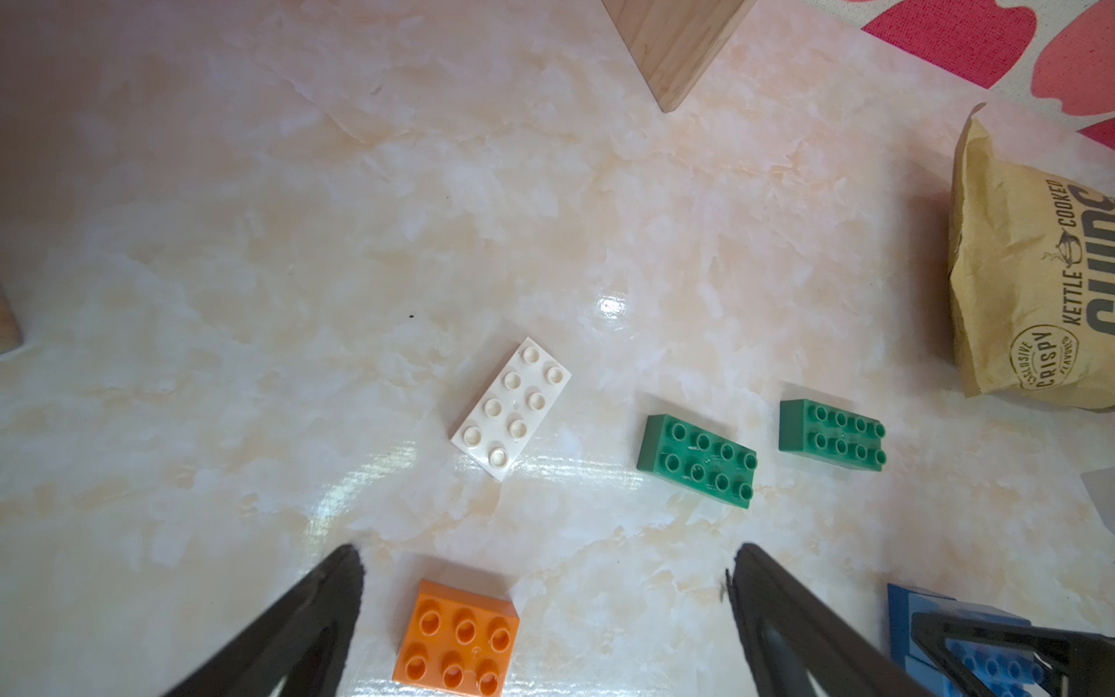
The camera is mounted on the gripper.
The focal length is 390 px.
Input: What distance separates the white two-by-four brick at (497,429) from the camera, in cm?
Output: About 19.5 centimeters
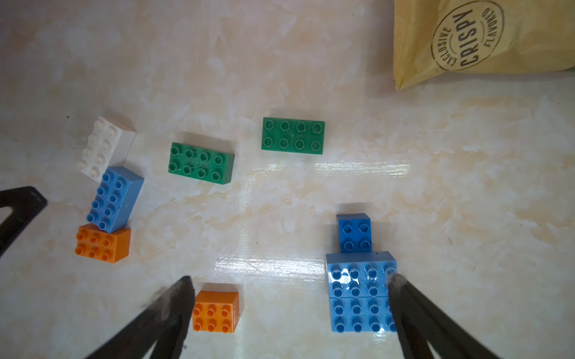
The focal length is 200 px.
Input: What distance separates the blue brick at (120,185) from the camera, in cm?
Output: About 22.6 centimeters
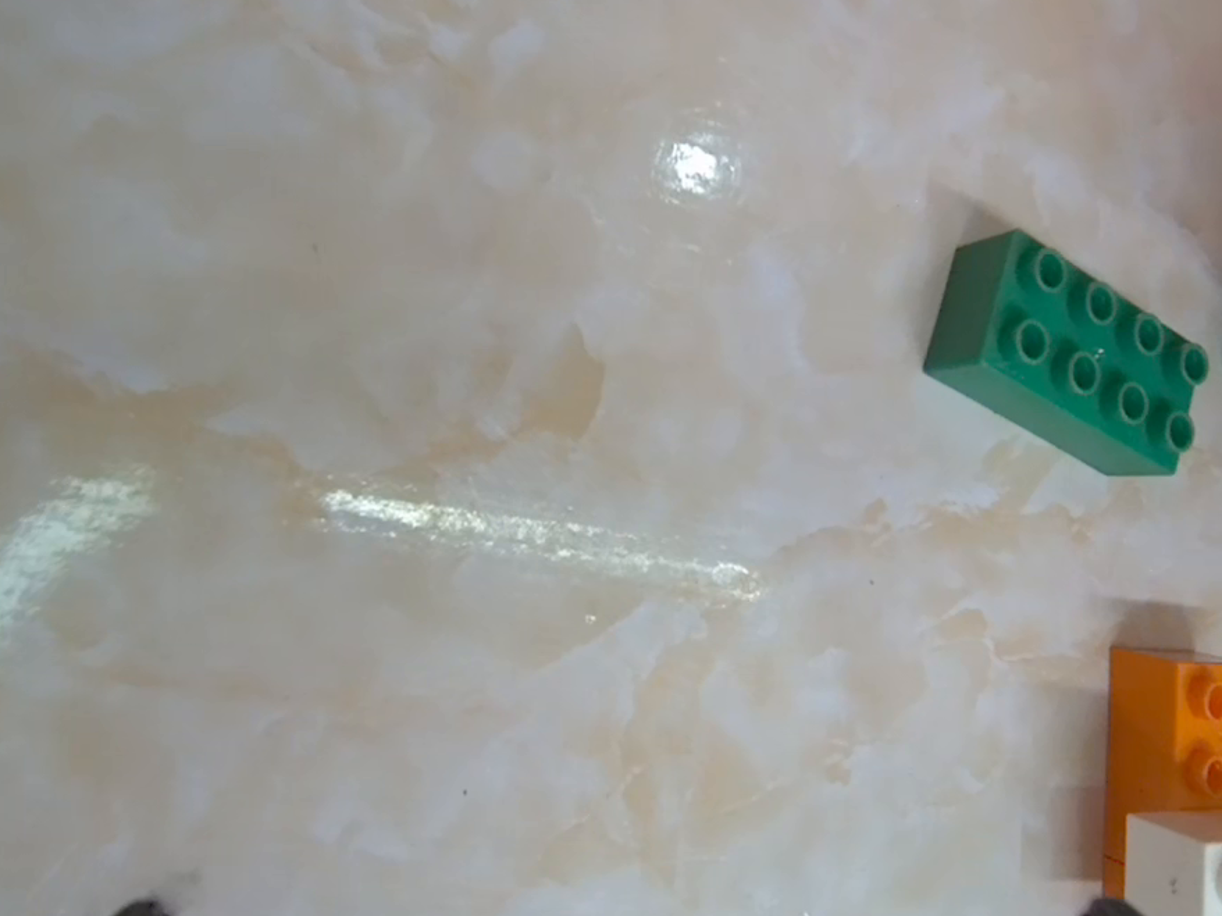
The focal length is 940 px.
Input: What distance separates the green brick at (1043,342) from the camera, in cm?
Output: About 20.7 centimeters
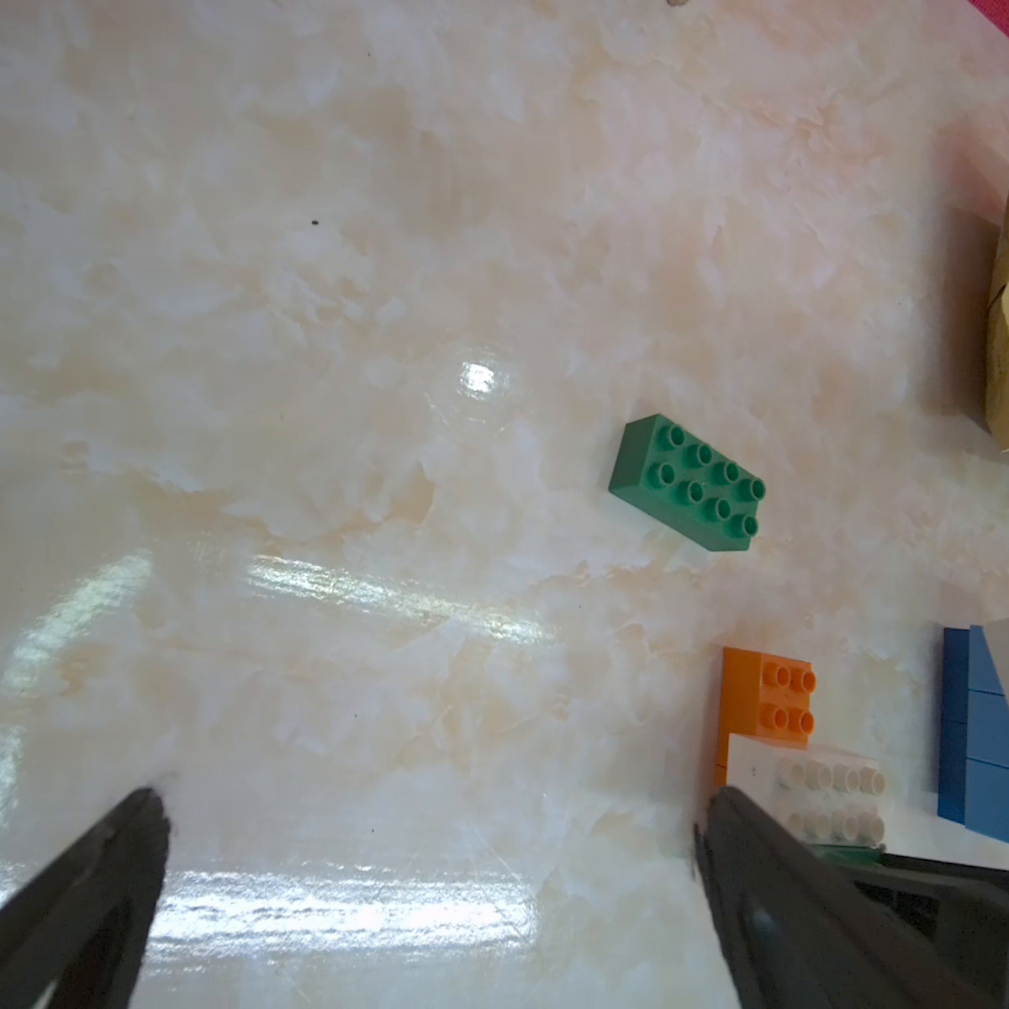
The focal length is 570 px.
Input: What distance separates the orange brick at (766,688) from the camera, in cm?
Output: About 24.1 centimeters
